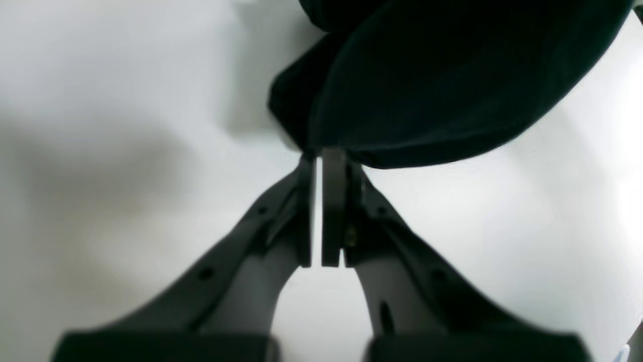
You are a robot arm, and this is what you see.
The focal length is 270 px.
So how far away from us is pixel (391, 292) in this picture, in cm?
7.4 centimeters
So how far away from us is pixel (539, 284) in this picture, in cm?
27.0 centimeters
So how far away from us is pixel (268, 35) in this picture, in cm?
28.9 centimeters
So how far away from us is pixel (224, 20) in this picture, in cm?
28.5 centimeters
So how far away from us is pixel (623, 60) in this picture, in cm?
36.8 centimeters
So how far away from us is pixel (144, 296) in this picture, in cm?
20.7 centimeters
